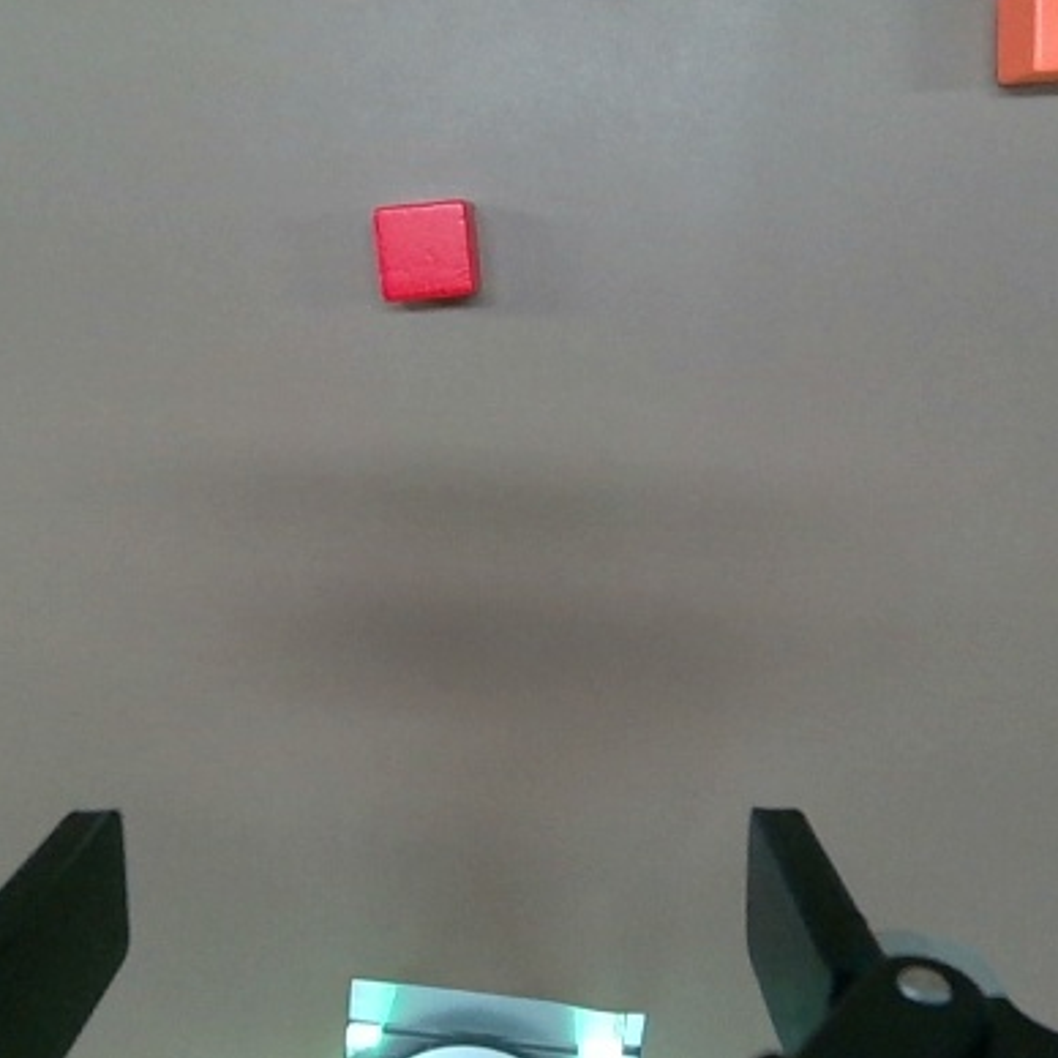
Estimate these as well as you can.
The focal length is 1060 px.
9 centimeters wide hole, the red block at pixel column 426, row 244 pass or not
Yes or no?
yes
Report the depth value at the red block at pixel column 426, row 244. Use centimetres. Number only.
55.6
